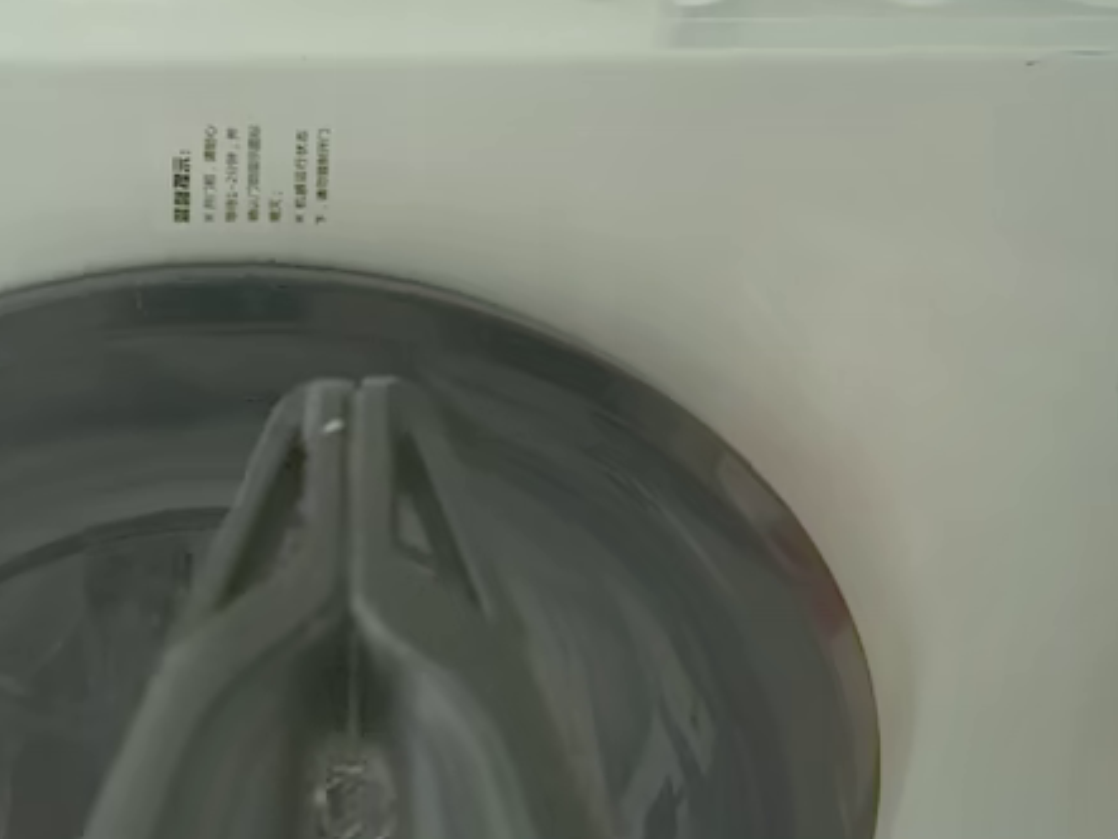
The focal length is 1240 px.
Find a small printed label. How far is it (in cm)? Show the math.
Location: (256, 173)
Opposite edges: (170, 173), (332, 173)
Size in pixels = 332 - 170 = 162 px
Real size ~ 5.1 cm
Distance = focal length * real size / size in pixels = 1240 * 5.1 / 162 = 39.0 cm
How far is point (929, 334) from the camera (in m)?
0.451
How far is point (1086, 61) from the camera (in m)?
0.426
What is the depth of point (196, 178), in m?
0.391
